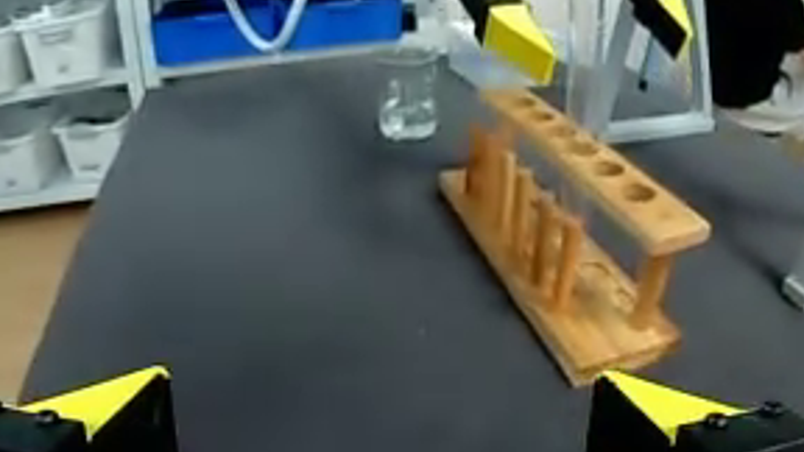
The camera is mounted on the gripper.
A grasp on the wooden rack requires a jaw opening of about 104 millimeters.
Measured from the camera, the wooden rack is 303 millimeters away.
